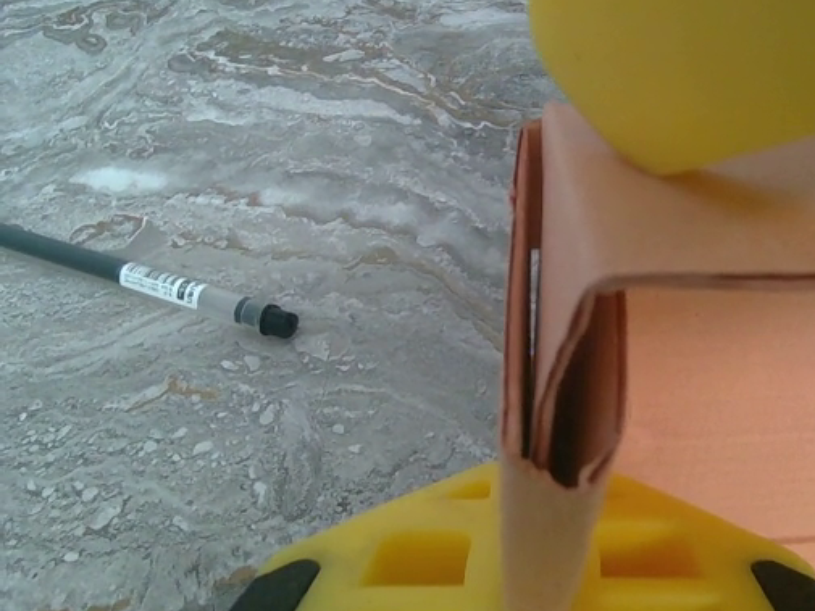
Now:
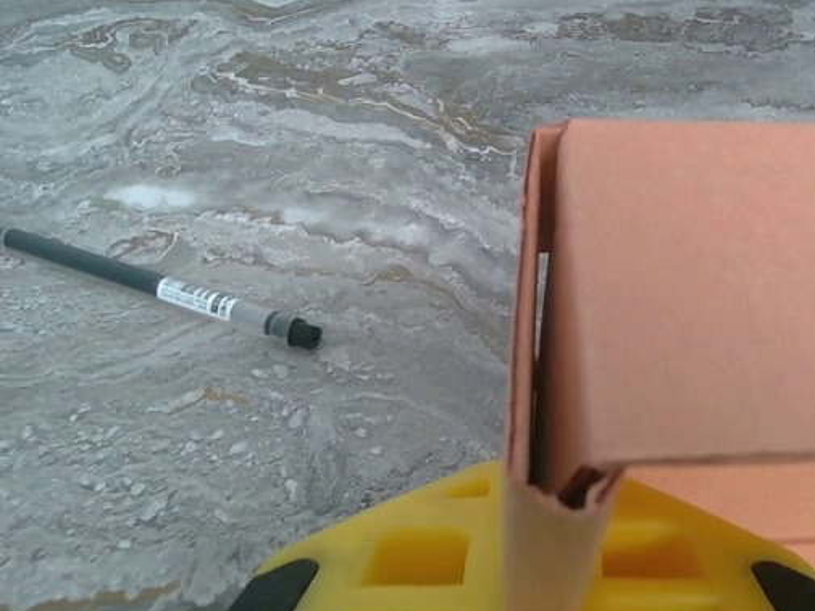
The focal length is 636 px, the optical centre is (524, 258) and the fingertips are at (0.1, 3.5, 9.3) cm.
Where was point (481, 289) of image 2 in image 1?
[474, 271]
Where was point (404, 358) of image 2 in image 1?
[388, 346]
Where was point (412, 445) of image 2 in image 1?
[395, 442]
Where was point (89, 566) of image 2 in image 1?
[31, 582]
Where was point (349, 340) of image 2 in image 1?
[328, 328]
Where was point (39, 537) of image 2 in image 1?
out of view
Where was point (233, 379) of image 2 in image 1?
[200, 372]
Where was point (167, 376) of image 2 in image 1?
[128, 369]
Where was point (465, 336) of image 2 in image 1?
[456, 321]
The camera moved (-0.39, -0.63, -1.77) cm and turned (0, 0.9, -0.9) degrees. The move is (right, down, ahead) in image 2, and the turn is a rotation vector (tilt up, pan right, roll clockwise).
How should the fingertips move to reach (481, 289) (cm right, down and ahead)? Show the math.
Match in image 1: (474, 271)
Lens distortion: small
Corrected for the turn = (474, 271) rotated by (0, -0.9, 0.9) degrees = (464, 270)
Disparity in y = 270 − 289 = -19 px
Pixels from centre = 270 − 258 = 12 px
Depth = (focal length × move down − pixels from centre × move ahead) ÷ disparity = (636 × (-0.63) − 12 × (-1.77)) ÷ (-19) = (-400.68 − (-21.24)) ÷ (-19) = -379.44 ÷ (-19) = 20.0 cm
Right of the camera = (x − centre x) × depth ÷ focal length = (481 − 524) × 20.0 ÷ 636 = -1.4 cm
Down from the camera = (y − centre y) × depth ÷ focal length = (289 − 258) × 20.0 ÷ 636 = 1.0 cm
Offset = (right, down, depth) − fingertips = (-1.4, 1.0, 20.0) − (0.1, 3.5, 9.3) = (-1.5, -2.5, 10.7) cm
Is that point where the fingertips would close? no
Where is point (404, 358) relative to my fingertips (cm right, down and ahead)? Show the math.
Match in image 1: (388, 346)
Lens distortion: small
Corrected for the turn = (388, 346) rotated by (0, -0.9, 0.9) degrees = (376, 344)
Disparity in x = 376 − 404 = -28 px
Pixels from centre = 376 − 524 = -148 px
Depth = (focal length × move right − pixels from centre × move ahead) ÷ disparity = (636 × (-0.39) − (-148) × (-1.77)) ÷ (-28) = (-248.04 − 261.96) ÷ (-28) = -510 ÷ (-28) = 18.2 cm
Right of the camera = (x − centre x) × depth ÷ focal length = (404 − 524) × 18.2 ÷ 636 = -3.4 cm
Down from the camera = (y − centre y) × depth ÷ focal length = (358 − 258) × 18.2 ÷ 636 = 2.9 cm
Offset = (right, down, depth) − fingertips = (-3.4, 2.9, 18.2) − (0.1, 3.5, 9.3) = (-3.5, -0.6, 8.9) cm
Is that point where the fingertips would close? no
